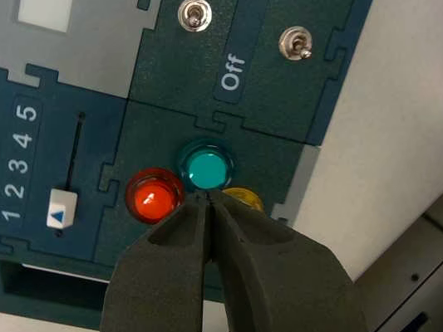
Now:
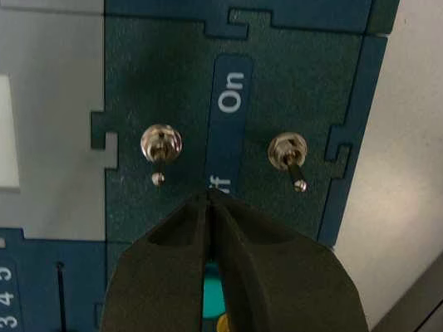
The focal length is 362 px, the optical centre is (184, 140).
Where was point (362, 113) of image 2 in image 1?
[359, 23]
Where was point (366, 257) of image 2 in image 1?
[338, 221]
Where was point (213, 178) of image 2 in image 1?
[230, 56]
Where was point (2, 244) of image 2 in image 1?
[36, 83]
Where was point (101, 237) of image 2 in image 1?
[125, 94]
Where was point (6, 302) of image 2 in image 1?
[23, 144]
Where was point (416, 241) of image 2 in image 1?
[385, 213]
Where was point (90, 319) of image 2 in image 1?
[94, 179]
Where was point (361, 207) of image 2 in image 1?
[341, 169]
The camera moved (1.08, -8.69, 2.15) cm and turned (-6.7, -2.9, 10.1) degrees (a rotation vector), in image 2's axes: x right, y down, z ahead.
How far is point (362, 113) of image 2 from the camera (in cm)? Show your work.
In image 1: (359, 23)
Lens distortion: small
Corrected for the turn = (359, 23) rotated by (6.7, 2.9, -10.1) degrees = (363, -63)
Shift in y = -63 - 113 = -176 px
Pixels from centre = -63 - 140 = -203 px
Depth = (focal length · move down - pixels from centre · move ahead) / shift = (362 · (-8.69) - (-203) · 2.15) / (-176) = (-3145.78 - (-436.45)) / (-176) = -2709.33 / (-176) = 15.4 cm
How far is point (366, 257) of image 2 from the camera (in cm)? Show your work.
In image 1: (338, 221)
Lens distortion: small
Corrected for the turn = (338, 221) rotated by (6.7, 2.9, -10.1) degrees = (366, 149)
Shift in y = 149 - 257 = -108 px
Pixels from centre = 149 - 140 = 9 px
Depth = (focal length · move down - pixels from centre · move ahead) / shift = (362 · (-8.69) - 9 · 2.15) / (-108) = (-3145.78 - 19.35) / (-108) = -3165.13 / (-108) = 29.3 cm
